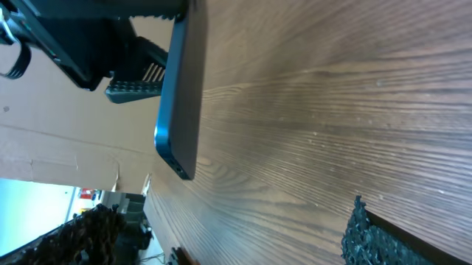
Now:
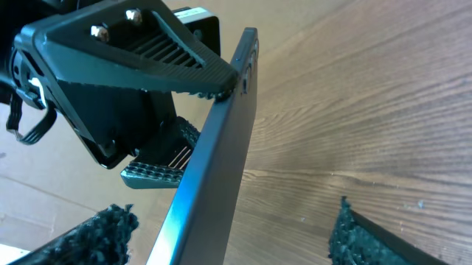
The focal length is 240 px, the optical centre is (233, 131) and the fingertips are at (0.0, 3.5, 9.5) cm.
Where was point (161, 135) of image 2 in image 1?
[128, 55]
